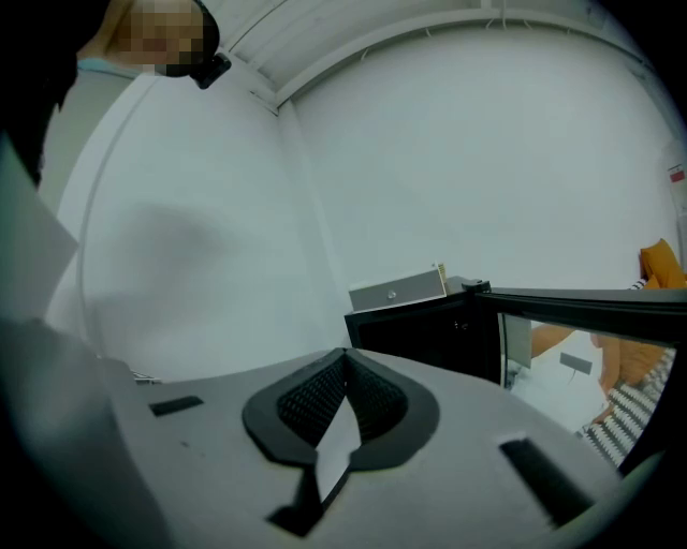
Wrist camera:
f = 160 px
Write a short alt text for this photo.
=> A fisheye view from a gripper shows a plain-walled room with a dark cabinet and part of a person at the upper left.
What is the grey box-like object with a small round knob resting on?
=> It is resting on top of a black cabinet-like unit.
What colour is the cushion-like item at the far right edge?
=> Orange or mustard
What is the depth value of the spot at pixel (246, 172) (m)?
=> 0.662
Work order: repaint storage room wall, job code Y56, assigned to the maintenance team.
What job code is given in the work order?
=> Y56
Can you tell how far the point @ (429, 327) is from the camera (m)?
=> 0.400
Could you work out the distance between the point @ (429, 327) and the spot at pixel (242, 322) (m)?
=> 0.600
